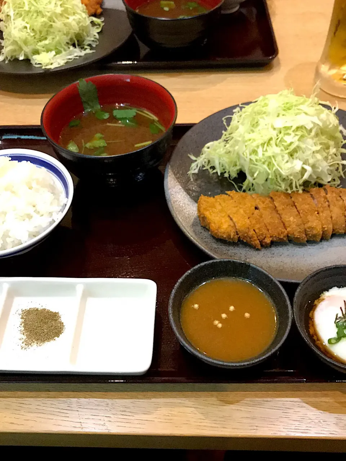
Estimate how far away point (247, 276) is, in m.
0.320
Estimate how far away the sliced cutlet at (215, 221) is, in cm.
37.8
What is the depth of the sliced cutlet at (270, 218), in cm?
38.2
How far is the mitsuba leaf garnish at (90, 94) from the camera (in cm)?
44.6
